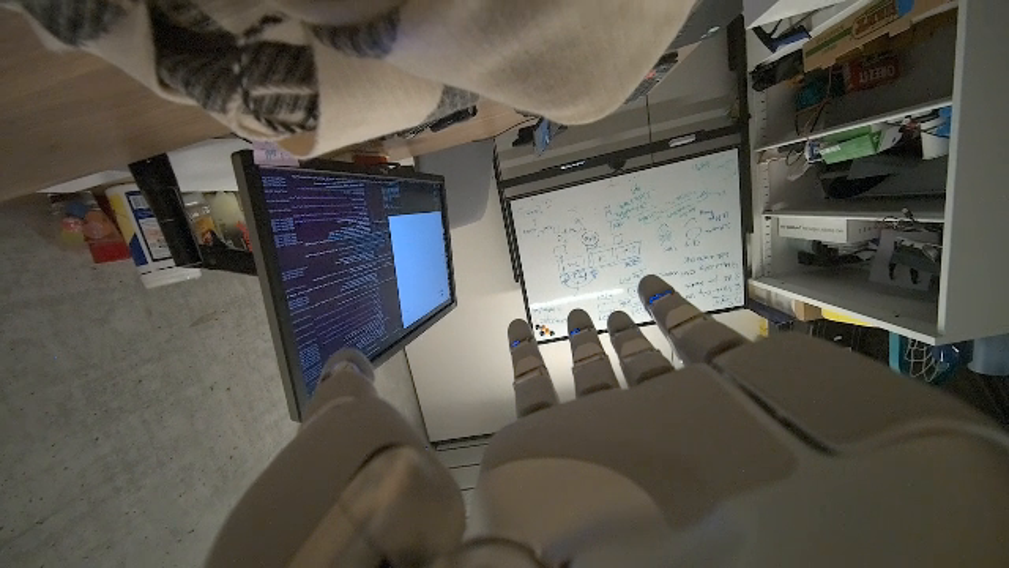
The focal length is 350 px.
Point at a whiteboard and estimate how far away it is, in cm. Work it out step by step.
Position in the image: (615, 229)
Endpoints: (521, 265), (742, 226)
Size in pixels = √((742 - 521)² + (265 - 226)²) = 224 px
Real size ≈ 115.0 cm
Depth = focal length × real size / size in pixels = 350 × 115.0 / 224 = 179.7 cm
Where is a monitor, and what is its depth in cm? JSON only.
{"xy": [349, 227], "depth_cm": 65.5}
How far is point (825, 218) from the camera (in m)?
1.521
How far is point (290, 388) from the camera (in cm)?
53.0
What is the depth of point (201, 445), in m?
1.040
